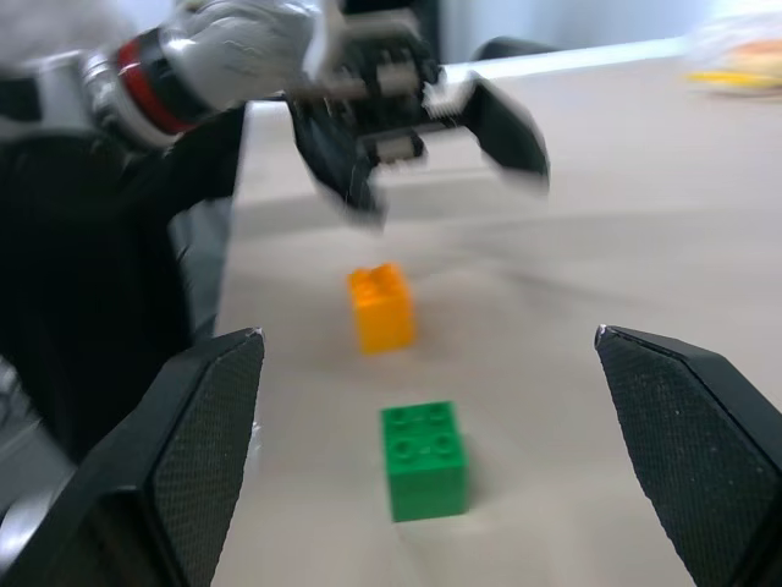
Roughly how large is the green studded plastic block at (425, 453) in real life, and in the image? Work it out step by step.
True span ~ 4.3 cm
Endpoints: (420, 405), (432, 516)
Span in the image = sqrt((432 - 420)**2 + (516 - 405)**2) = 112 px
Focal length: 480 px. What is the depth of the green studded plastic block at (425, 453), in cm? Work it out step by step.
Distance = focal length * true span / span in the image = 480 * 4.3 / 112 = 18.4 cm
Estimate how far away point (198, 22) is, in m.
0.260
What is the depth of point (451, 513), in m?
0.191
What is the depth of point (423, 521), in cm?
19.2
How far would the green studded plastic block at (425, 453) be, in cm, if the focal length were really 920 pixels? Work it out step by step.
Distance = focal length * true span / span in the image = 920 * 4.3 / 112 = 35.3 cm
